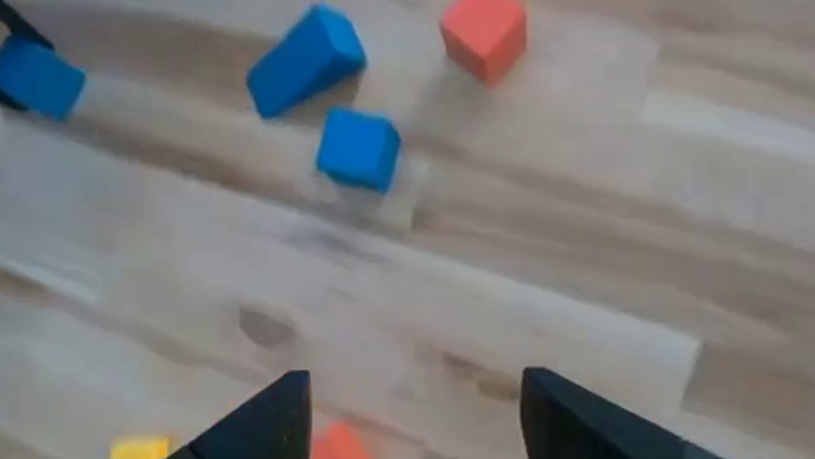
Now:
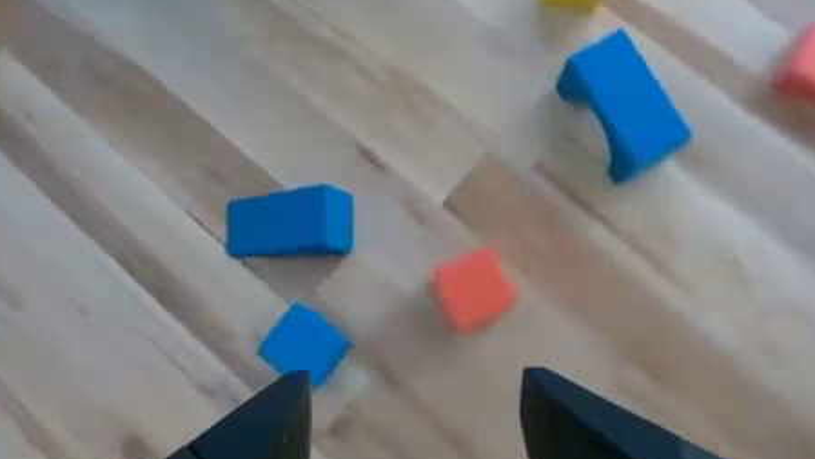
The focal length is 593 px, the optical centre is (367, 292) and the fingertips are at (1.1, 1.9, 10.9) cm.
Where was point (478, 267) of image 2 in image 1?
out of view
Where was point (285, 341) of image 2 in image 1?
[338, 144]
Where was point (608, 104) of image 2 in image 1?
out of view
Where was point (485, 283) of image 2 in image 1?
[490, 5]
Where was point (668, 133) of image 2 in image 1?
out of view
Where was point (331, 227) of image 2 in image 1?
[335, 37]
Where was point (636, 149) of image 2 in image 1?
out of view
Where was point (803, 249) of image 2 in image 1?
out of view
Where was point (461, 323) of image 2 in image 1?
[486, 53]
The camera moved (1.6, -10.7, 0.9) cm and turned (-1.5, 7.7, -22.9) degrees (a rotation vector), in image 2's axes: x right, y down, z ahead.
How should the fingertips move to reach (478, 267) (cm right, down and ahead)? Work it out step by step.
In image 1: out of view, so can't triangulate
Depth by eye: about 26.3 cm
Right of the camera = (x - centre x) * depth / focal length = (478 - 367) * 26.3 / 593 = 4.9 cm
Down from the camera = (y - centre y) * depth / focal length = (267 - 292) * 26.3 / 593 = -1.1 cm
Offset = (right, down, depth) - fingertips = (4.9, -1.1, 26.3) - (1.1, 1.9, 10.9) = (3.8, -3.0, 15.4) cm
Would closing now pinch that exact spot? no
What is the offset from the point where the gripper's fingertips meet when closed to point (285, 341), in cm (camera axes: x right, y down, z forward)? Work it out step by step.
In image 1: (338, 144)
Lens distortion: small
With the camera's turn undone = (338, 144) rotated by (1.5, -7.7, 22.9) degrees = (323, 111)
Parallax in y = 111 - 341 = -230 px
Pixels from centre = 111 - 292 = -181 px
Depth = (focal length * move down - pixels from centre * move ahead) / parallax = (593 * (-10.7) - (-181) * 0.9) / (-230) = (-6345.1 - (-162.9)) / (-230) = -6182.2 / (-230) = 26.9 cm
Right of the camera = (x - centre x) * depth / focal length = (285 - 367) * 26.9 / 593 = -3.7 cm
Down from the camera = (y - centre y) * depth / focal length = (341 - 292) * 26.9 / 593 = 2.2 cm
Offset = (right, down, depth) - fingertips = (-3.7, 2.2, 26.9) - (1.1, 1.9, 10.9) = (-4.8, 0.3, 16.0) cm
Would closing now pinch that exact spot? no
